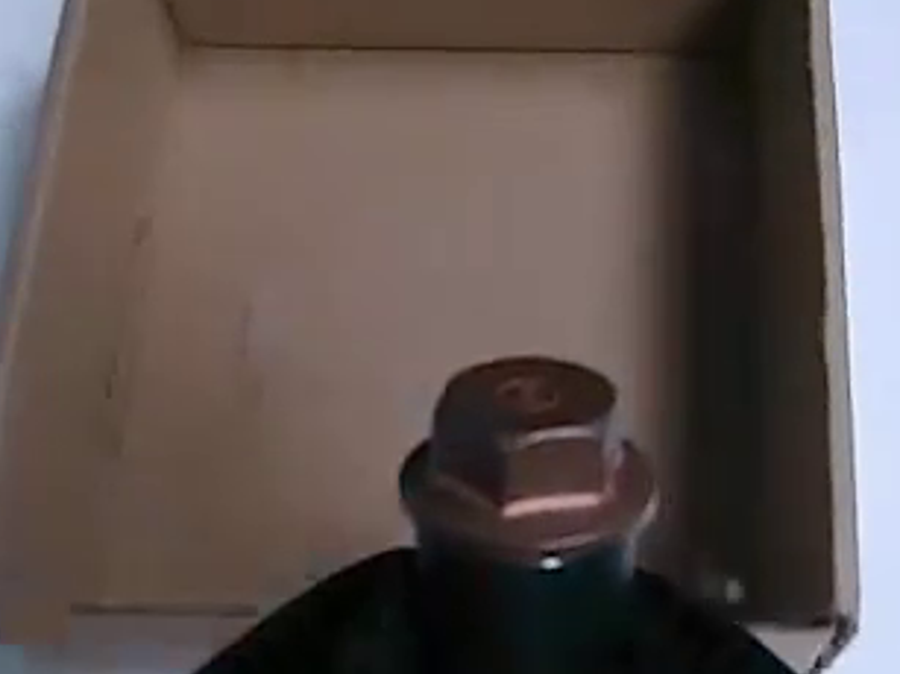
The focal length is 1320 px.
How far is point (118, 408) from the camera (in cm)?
28.2
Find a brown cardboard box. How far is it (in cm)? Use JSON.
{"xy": [373, 145], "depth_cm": 31.0}
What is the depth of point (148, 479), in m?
0.28
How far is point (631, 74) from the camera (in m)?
0.32
